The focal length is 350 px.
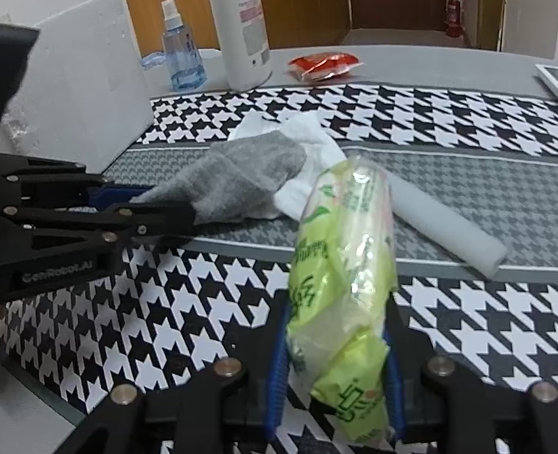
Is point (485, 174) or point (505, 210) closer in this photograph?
point (505, 210)

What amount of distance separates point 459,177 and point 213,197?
0.159 metres

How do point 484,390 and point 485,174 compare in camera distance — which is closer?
point 484,390

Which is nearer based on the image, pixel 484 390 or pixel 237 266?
pixel 484 390

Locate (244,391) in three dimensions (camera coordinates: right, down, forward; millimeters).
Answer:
(-9, 38, 76)

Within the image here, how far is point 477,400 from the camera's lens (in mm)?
58

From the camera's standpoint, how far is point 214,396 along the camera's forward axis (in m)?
0.071

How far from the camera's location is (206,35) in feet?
4.548

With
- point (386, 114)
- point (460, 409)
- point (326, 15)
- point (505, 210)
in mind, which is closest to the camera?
point (460, 409)

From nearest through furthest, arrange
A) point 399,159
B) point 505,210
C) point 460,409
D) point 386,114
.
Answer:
point 460,409 → point 505,210 → point 399,159 → point 386,114

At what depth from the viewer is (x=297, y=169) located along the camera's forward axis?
0.749 feet

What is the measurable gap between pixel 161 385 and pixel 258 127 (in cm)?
23.0

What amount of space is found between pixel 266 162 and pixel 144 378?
14.8 centimetres

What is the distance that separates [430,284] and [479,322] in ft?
0.104

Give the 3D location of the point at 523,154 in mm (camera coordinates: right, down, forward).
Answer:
(183, -54, 214)

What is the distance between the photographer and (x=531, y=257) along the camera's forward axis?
15.2 cm

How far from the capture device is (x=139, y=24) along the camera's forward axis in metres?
1.429

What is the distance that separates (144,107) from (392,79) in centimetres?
27.5

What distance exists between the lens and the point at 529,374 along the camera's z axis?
0.366ft

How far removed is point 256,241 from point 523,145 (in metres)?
0.218

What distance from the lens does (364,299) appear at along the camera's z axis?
0.308 ft

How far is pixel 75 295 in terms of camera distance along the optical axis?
0.663 feet

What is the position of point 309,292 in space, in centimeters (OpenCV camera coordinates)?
(0.9, 1.9, 10.0)
